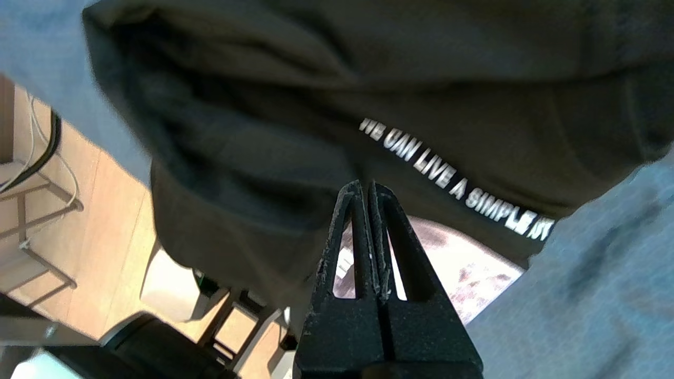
3000 mm — is the spot at pixel (55, 164) closer than that to the camera? (yes/no)
yes
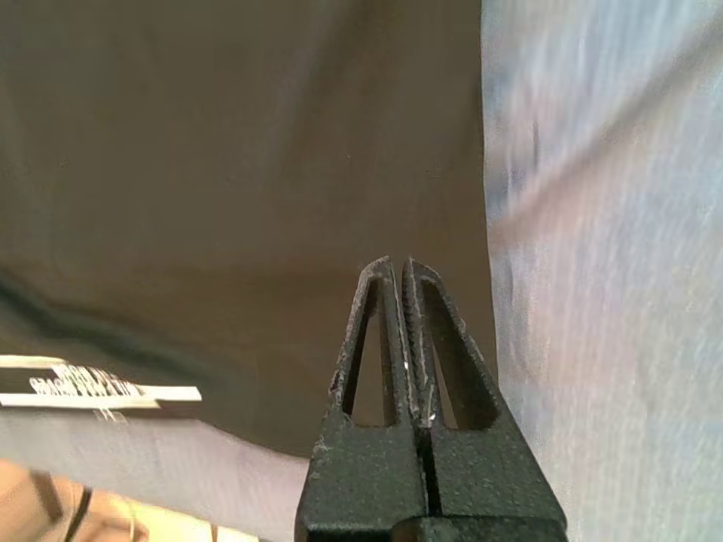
170 mm — is the spot at pixel (146, 258) closer than that to the camera? (yes/no)
no
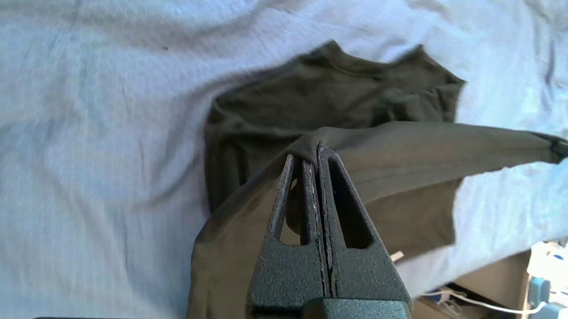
400 mm — is the spot at pixel (143, 295) closer than that to the camera? (yes/no)
yes
